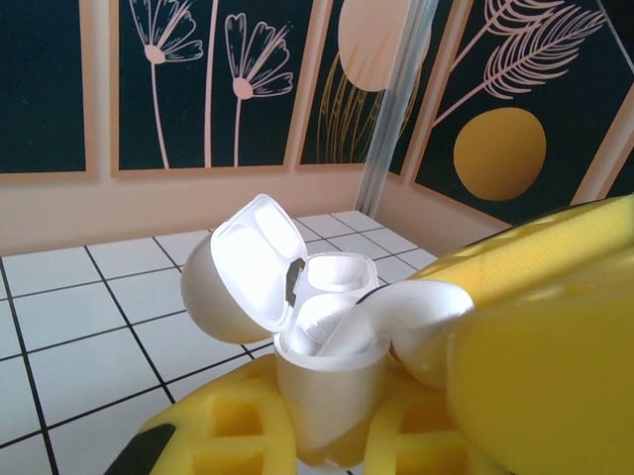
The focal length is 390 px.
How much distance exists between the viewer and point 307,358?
0.068 metres

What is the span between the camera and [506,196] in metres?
0.754

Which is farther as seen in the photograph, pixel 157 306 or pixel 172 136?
pixel 172 136

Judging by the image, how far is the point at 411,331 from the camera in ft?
0.226

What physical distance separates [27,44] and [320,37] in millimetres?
444

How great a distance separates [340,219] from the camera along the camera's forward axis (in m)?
0.884

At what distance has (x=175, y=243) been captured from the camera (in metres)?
0.637

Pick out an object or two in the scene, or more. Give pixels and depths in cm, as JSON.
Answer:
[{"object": "charging case", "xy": [323, 395], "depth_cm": 6.6}]

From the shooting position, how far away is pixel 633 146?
23.80 inches

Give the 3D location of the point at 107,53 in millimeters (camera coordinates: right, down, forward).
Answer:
(-266, -238, 497)

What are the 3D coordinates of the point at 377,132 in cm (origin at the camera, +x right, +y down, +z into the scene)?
(14.6, -25.1, 91.1)

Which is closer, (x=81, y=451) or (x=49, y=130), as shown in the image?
(x=81, y=451)

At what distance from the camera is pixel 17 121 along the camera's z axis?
0.467 metres

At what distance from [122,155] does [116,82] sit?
0.101 metres

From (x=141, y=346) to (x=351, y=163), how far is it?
0.626 meters

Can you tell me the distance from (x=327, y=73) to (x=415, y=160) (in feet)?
0.938

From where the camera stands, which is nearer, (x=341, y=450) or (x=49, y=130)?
(x=341, y=450)

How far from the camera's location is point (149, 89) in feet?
1.798
